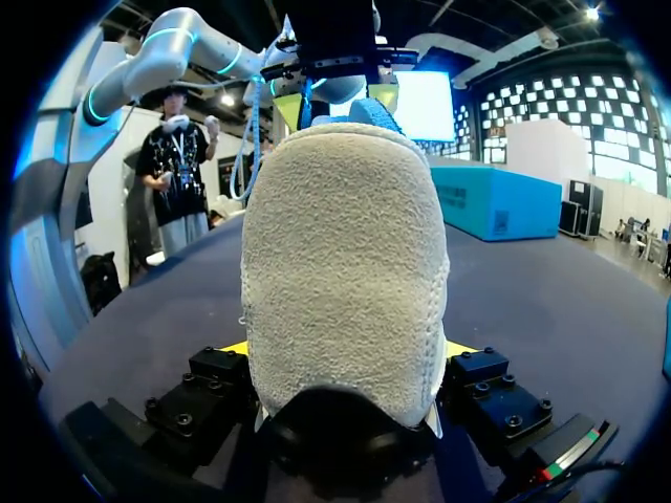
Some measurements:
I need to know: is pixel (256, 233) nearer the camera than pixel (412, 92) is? yes
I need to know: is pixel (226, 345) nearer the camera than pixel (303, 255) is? no
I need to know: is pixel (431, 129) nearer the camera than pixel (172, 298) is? no
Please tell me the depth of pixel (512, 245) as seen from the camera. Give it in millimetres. about 337 millimetres
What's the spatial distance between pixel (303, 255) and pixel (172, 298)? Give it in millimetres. about 260 millimetres
